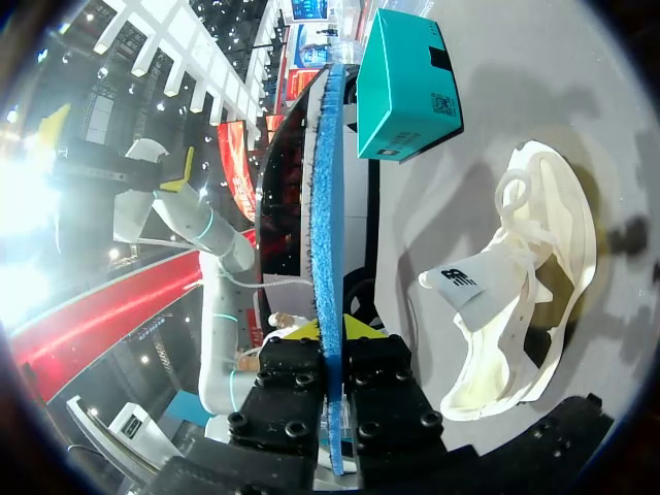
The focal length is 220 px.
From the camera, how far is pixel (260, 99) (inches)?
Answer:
208.2 in.
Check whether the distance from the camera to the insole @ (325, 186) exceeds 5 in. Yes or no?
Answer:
No.
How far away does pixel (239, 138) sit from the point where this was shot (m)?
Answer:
4.550 m.
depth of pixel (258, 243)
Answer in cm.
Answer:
273.8 cm.
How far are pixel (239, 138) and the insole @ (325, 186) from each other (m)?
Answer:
5.566 m.
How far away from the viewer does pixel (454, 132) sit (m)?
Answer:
0.337 m.
